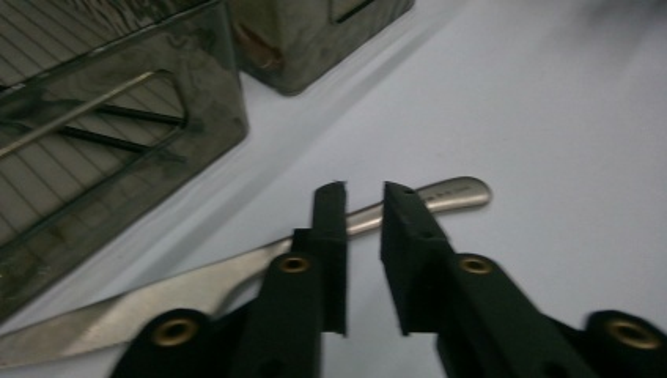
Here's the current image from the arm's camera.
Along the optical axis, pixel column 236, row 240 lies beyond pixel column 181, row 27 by 3 centimeters.
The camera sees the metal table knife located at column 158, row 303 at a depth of 14 centimeters.
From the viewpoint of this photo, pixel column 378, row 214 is 16 centimeters away.
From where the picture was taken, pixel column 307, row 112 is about 20 centimeters away.
